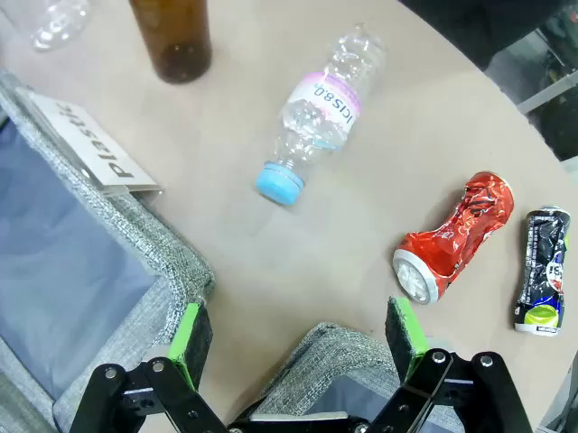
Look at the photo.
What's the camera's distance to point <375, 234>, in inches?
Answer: 10.6 in.
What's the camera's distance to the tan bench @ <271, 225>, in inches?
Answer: 10.1 in.
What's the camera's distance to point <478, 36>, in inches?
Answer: 15.4 in.
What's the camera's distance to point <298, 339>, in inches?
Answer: 9.8 in.
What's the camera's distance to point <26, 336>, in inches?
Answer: 8.0 in.
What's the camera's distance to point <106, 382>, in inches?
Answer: 3.1 in.
